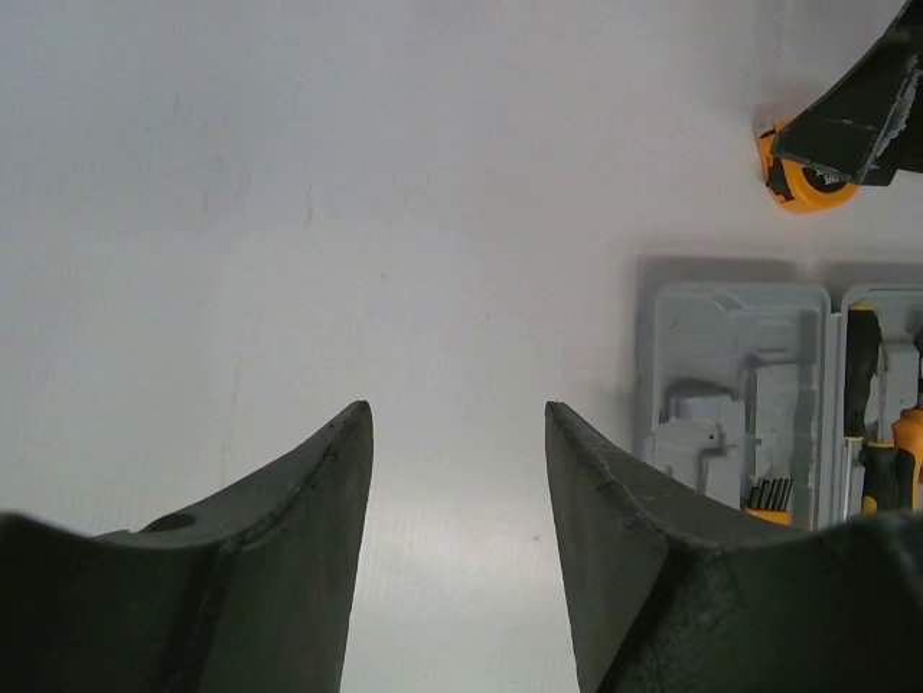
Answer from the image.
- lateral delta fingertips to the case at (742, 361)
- right 17.2 centimeters
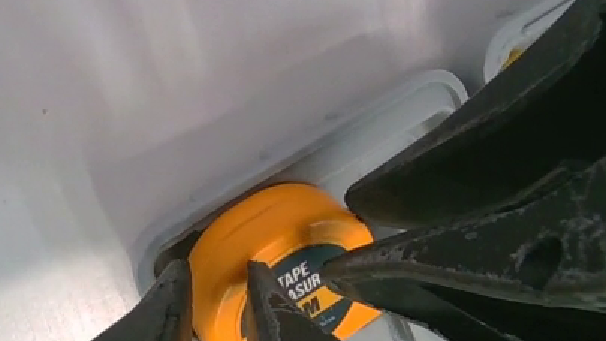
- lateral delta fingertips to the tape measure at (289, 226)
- right 1.9 centimeters
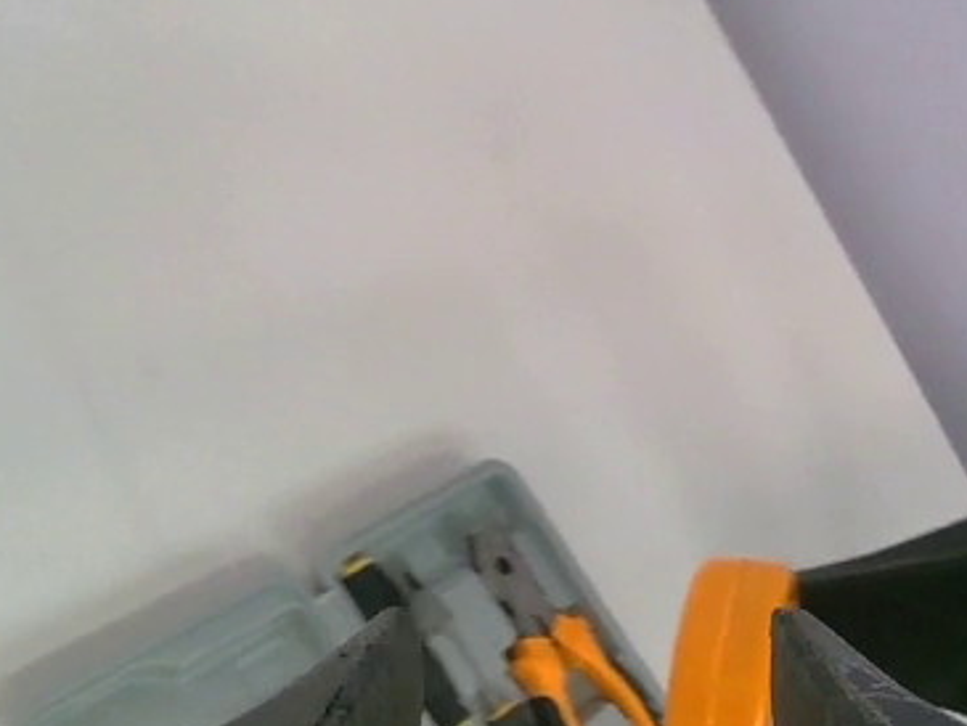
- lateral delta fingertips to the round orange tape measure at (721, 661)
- right 2.5 centimeters
